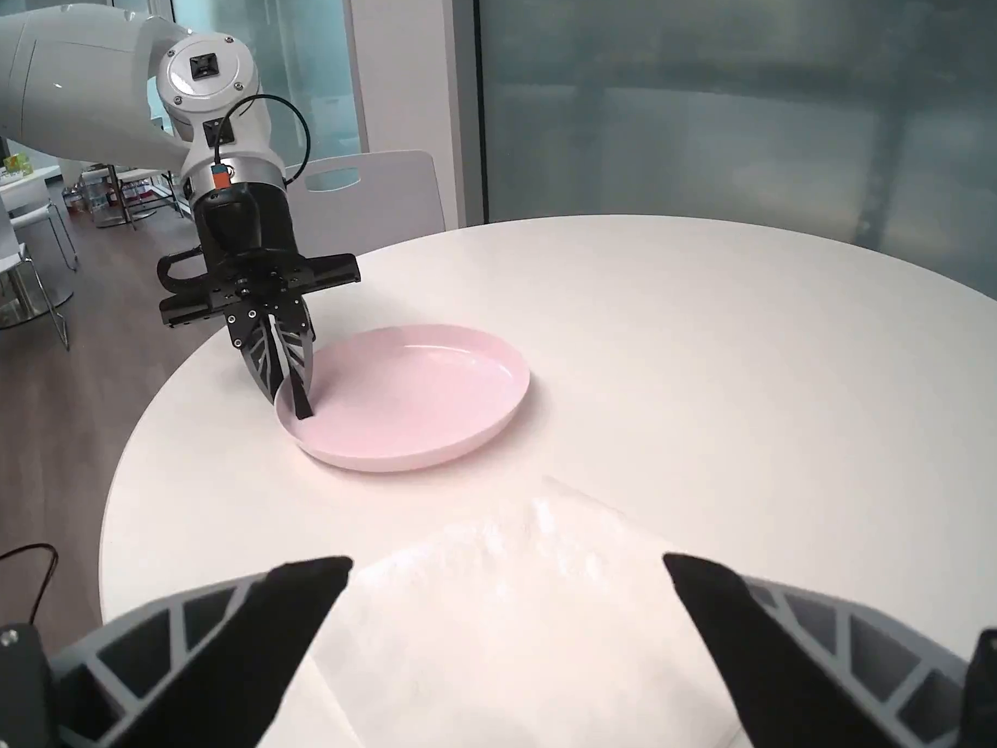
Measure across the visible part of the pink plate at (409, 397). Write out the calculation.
True size ≈ 18.8 cm
Edges: (278, 413), (528, 382)
Size in the image = √((528 - 278)² + (413 - 382)²) = 252 px
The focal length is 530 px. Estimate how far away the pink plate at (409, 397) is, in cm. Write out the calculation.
Depth = focal length · true size / size in the image = 530 · 18.8 / 252 = 39.5 cm
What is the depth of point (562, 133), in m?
1.134
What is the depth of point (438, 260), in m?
0.673
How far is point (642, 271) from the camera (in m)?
0.616
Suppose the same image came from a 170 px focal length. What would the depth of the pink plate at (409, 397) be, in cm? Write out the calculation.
Depth = focal length · true size / size in the image = 170 · 18.8 / 252 = 12.7 cm
